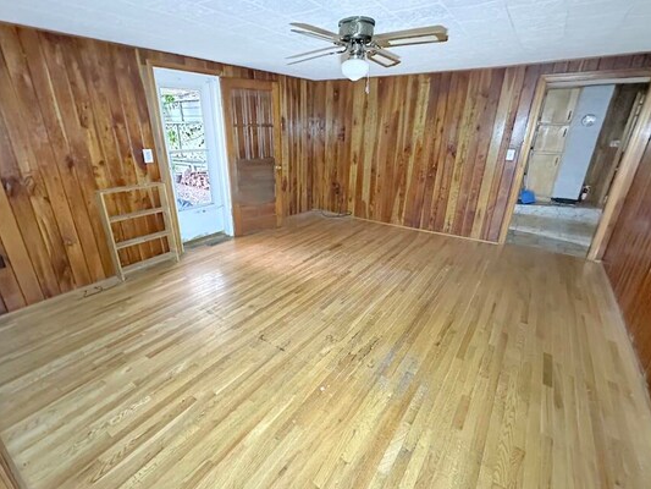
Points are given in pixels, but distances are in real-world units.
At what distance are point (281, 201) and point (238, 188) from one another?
2.63 feet

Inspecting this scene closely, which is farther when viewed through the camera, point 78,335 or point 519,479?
point 78,335

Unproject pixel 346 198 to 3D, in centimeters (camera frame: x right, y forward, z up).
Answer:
(35, 547, 80)

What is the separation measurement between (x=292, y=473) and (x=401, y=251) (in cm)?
304

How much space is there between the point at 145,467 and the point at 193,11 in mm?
2688

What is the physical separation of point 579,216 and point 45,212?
7626 mm

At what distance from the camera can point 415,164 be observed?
184 inches

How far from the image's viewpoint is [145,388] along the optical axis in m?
1.79

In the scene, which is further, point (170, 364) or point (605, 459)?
point (170, 364)

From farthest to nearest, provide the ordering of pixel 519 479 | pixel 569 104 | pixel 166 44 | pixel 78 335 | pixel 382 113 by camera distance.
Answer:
1. pixel 569 104
2. pixel 382 113
3. pixel 166 44
4. pixel 78 335
5. pixel 519 479

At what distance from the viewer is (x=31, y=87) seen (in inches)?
92.2

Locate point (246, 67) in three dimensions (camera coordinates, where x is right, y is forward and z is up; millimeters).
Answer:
(-1034, 3944, 2258)

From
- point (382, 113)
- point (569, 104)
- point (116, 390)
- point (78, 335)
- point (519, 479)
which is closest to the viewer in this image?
point (519, 479)

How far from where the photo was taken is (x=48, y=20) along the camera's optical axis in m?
2.11

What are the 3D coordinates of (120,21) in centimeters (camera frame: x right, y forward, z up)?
(-149, 218, 160)

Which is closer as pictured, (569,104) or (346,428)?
(346,428)

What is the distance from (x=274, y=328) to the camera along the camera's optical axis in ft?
7.87

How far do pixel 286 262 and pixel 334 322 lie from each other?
50.5 inches

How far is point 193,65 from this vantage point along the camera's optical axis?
3.38m

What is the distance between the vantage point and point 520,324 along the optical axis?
101 inches

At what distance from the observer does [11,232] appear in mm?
2368

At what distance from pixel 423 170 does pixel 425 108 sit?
2.77 ft

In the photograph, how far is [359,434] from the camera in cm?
159
